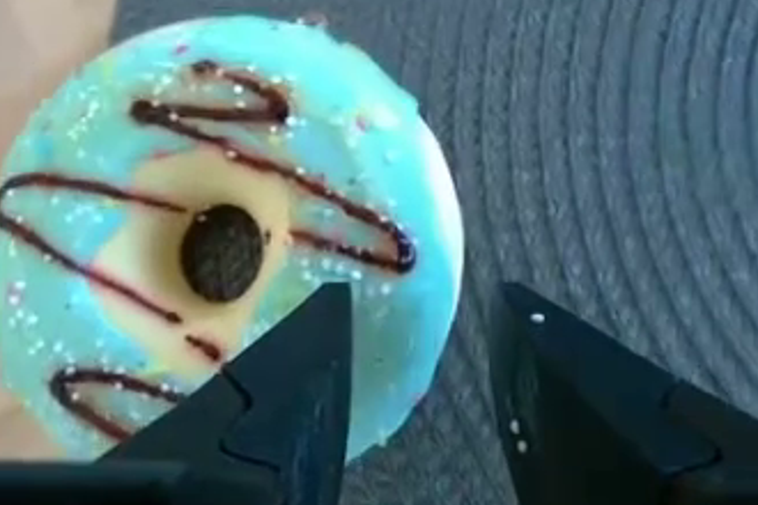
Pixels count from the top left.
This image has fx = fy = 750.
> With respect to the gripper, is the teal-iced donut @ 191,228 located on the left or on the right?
left
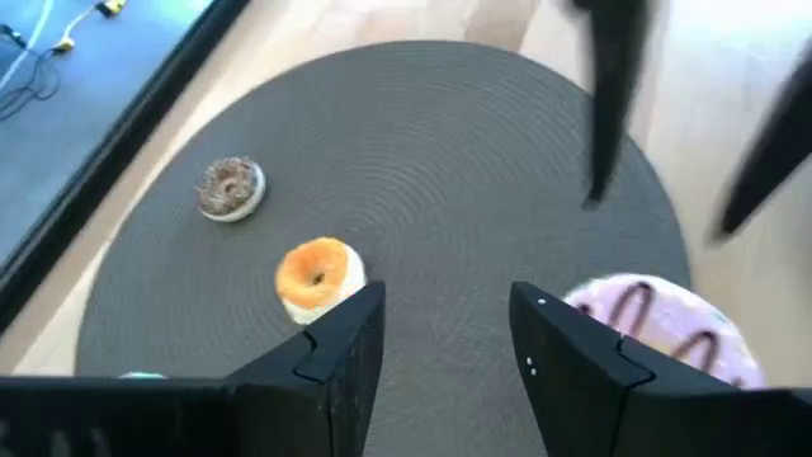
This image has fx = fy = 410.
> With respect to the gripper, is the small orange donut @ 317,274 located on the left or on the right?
left
